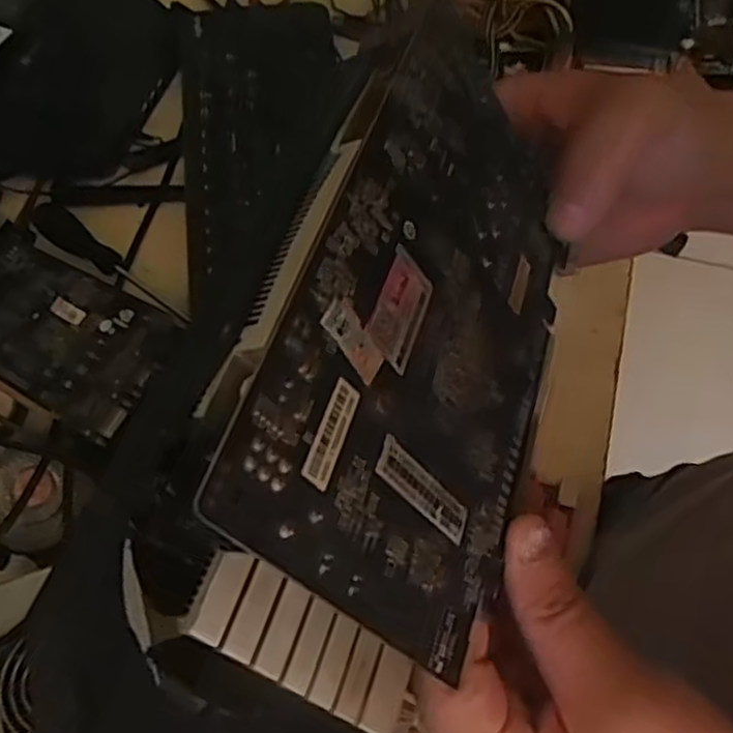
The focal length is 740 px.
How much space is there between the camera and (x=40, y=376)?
21.08 inches

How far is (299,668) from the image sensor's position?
0.552 feet

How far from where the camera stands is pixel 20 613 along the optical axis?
18.69 inches

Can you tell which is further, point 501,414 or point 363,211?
point 501,414

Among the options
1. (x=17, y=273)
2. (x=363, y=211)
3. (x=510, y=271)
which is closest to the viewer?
(x=363, y=211)

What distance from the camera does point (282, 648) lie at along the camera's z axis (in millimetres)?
164

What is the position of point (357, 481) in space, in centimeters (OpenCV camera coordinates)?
(-0.2, 2.6, 16.8)

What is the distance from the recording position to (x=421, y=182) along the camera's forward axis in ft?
0.660

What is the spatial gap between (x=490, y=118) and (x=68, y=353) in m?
0.404

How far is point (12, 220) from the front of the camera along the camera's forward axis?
63.9cm

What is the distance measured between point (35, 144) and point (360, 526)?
599mm

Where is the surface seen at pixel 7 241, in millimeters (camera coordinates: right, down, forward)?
(-298, -104, 612)

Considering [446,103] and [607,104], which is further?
[607,104]

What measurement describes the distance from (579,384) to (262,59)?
1.292 feet

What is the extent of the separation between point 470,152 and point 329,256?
7.7 centimetres

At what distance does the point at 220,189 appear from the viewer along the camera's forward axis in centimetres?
60.7

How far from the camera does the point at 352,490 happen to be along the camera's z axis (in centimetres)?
16.7

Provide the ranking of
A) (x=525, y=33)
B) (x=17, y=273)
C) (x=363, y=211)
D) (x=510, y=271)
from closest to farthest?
(x=363, y=211), (x=510, y=271), (x=17, y=273), (x=525, y=33)

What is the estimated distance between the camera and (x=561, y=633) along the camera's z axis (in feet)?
0.667

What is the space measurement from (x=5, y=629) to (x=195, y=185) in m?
0.357

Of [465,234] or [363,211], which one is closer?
[363,211]

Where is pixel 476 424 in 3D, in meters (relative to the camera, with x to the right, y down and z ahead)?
(0.031, 0.017, 0.211)

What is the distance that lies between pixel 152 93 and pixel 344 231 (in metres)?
0.580
